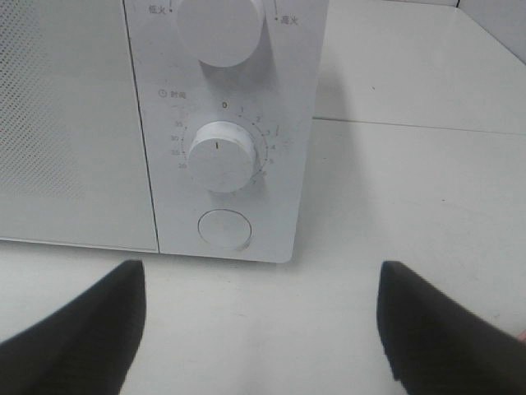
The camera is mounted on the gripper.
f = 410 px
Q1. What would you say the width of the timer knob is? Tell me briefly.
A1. About 1.4 in across.

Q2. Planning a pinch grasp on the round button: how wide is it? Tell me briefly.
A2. About 1.4 in, judging by the image.

